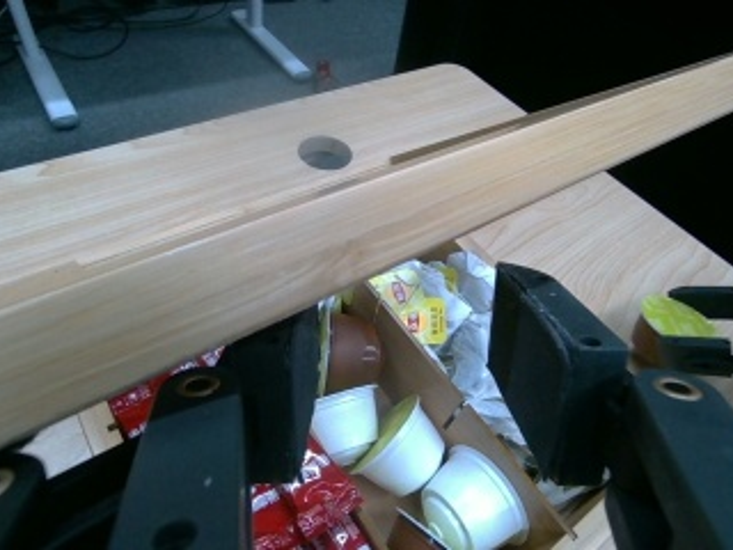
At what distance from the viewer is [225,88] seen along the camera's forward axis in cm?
161.6

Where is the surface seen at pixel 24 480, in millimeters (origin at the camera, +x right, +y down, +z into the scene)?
(-38, 23, 54)

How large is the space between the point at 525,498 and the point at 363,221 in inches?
7.74

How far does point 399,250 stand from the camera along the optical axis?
0.267ft

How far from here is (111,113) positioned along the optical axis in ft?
4.734

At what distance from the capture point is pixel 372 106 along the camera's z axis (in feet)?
1.702

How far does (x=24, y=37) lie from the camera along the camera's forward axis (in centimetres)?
142.6

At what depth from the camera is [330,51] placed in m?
1.887

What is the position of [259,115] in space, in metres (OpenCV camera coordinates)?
(-0.103, -0.153, 0.476)

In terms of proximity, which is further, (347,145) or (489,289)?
(347,145)

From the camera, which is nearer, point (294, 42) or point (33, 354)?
point (33, 354)

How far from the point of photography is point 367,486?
10.45 inches

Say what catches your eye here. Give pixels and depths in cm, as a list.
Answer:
- tea box lid (328, 246): 7.5 cm

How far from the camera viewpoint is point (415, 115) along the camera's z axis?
520mm

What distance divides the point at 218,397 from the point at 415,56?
4.750 ft

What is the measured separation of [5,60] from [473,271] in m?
1.838
